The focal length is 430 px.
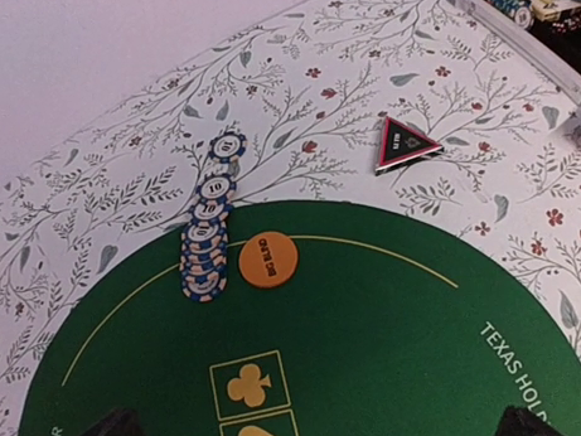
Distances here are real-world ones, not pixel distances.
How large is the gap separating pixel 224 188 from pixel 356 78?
185mm

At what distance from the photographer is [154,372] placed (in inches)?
12.45

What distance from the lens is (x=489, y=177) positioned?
13.69 inches

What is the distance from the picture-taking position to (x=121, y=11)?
42.3 cm

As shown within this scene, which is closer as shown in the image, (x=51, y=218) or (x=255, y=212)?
(x=255, y=212)

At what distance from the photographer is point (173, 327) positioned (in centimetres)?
33.3

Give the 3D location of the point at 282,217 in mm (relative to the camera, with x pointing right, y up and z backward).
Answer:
(-6, 1, -366)

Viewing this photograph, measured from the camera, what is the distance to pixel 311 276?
33.2 centimetres

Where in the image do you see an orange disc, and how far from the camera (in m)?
(269,258), 0.345 m

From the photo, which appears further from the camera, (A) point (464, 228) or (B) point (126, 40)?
(B) point (126, 40)

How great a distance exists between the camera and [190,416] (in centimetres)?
29.3

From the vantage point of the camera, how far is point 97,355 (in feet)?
1.091

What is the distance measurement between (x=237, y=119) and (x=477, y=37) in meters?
0.296

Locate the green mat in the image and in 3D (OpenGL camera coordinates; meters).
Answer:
(361, 340), at (0.050, -0.089, -0.299)

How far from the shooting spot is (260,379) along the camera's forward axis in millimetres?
298

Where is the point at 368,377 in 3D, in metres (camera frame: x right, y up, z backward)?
(0.054, -0.112, -0.284)

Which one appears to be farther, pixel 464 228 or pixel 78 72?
pixel 78 72

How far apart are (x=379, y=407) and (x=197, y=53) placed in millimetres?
458

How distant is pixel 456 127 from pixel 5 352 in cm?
49.6
